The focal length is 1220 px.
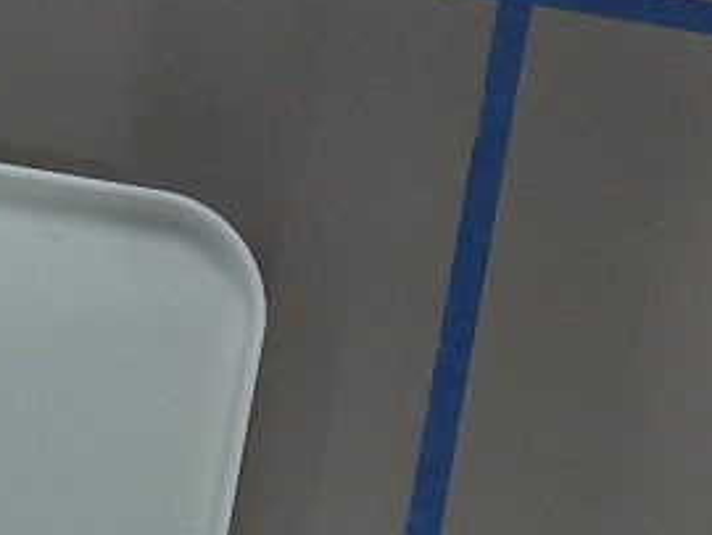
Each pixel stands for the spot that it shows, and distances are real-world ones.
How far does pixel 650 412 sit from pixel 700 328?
0.093 ft

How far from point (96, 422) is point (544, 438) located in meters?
0.128

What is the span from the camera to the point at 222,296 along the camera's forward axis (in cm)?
34.9

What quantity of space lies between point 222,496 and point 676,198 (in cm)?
15.6

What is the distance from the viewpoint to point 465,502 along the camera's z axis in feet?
1.162

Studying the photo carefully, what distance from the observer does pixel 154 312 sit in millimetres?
349

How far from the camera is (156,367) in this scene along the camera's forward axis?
1.143 feet

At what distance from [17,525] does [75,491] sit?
0.019 m

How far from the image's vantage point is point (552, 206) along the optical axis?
0.356 meters

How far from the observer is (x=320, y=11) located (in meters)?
0.355

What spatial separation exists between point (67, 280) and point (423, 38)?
125 millimetres

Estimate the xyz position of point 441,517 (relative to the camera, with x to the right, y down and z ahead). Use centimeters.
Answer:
(2.4, 7.1, 35.4)

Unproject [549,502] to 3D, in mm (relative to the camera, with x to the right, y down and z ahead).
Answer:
(55, 67, 355)

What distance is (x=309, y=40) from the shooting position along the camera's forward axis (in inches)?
13.95

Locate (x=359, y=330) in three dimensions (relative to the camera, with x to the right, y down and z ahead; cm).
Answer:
(0.1, 1.8, 35.4)

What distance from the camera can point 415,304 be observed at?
354 millimetres

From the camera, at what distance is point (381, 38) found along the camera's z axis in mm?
355

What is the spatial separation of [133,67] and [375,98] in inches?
2.83
